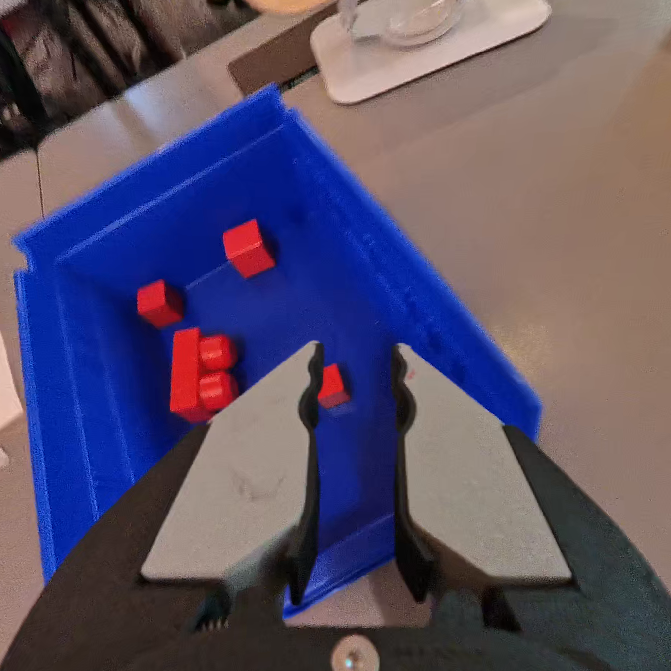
Report the depth value at the surface at [147, 478]. Report lengths in inches. Use a full sentence. From the viewpoint of this photo, the surface at [147, 478] is 3.1 inches away.
Now find how far the blue box at [425, 268] is from the surface at [640, 336]. Report lengths in inches. Use a full sentence. From the surface at [640, 336] to the blue box at [425, 268] it is 6.5 inches.
What is the direct line distance between the surface at [31, 12] and the surface at [153, 415], in inches? Use a full sentence. Between the surface at [31, 12] and the surface at [153, 415], the distance is 151.1 inches.
Give the depth of the blue box at [425, 268] relative to the camera. Report lengths in inches. Use a full sentence. The distance between the lens and the blue box at [425, 268] is 7.5 inches.
